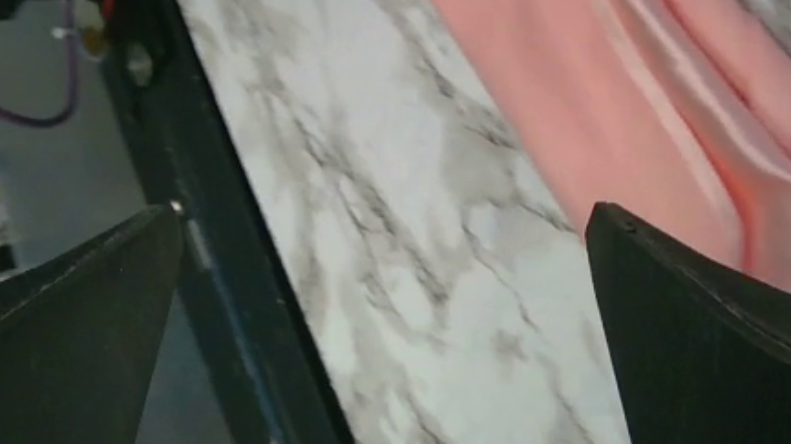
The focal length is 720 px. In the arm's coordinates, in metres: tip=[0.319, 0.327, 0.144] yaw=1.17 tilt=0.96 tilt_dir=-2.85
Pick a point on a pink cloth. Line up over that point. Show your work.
Pink cloth: at (647, 94)
Spot straight below the gripper: (626, 135)
Gap right in the image ≈ 0.005 m
Gap up in the image ≈ 0.014 m
Image right, in the arm's axes = (cos(yaw), sin(yaw)) = (cos(1.17), sin(1.17)) = (0.390, 0.921)
Image up, in the arm's axes = (-sin(yaw), cos(yaw)) = (-0.921, 0.390)
Move = gap right × image right + gap up × image up = 0.005 × (0.390, 0.921) + 0.014 × (-0.921, 0.390) = (-0.011, 0.010) m
Goal = tip + move = (0.319, 0.327) + (-0.011, 0.010) = (0.308, 0.337) m
Length of the move = √((-0.011)² + 0.010²) = 0.015 m
Lined up before moving (within 0.02 m)? 0.015 < 0.02, so yes
